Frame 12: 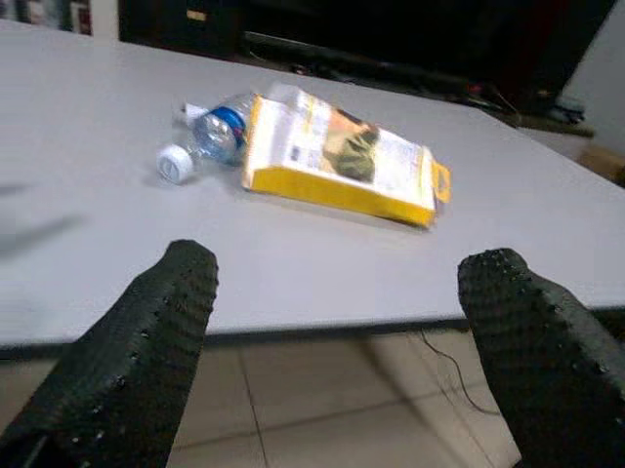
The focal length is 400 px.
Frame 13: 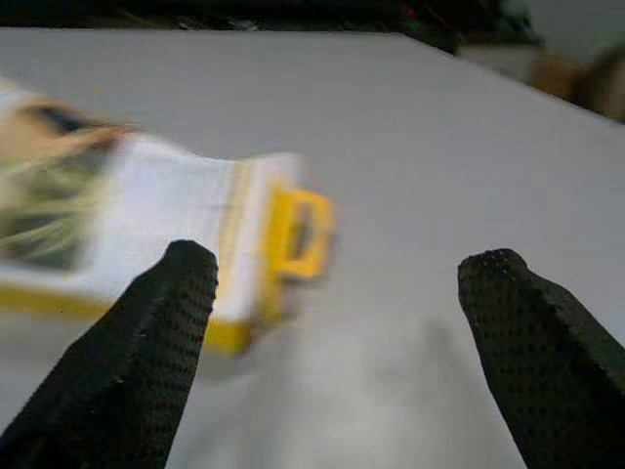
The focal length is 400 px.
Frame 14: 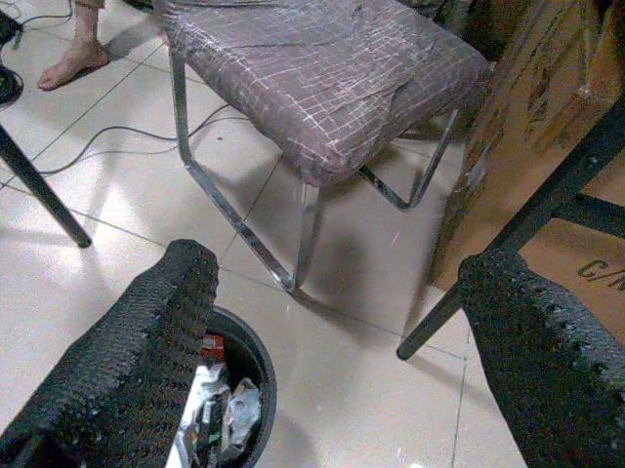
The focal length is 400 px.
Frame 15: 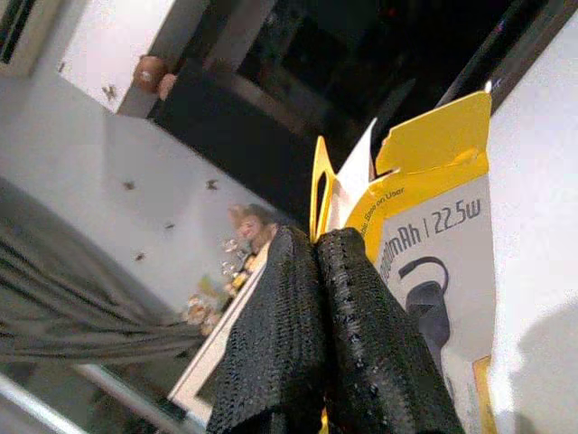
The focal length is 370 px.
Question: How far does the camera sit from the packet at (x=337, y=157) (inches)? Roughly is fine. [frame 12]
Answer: 14 in

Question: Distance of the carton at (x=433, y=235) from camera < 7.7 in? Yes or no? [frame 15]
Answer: Yes

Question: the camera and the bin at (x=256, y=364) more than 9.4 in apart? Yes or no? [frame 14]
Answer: Yes

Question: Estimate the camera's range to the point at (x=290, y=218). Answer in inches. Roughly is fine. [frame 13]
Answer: 8 in

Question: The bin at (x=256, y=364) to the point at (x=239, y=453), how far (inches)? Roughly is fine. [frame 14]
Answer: 5 in

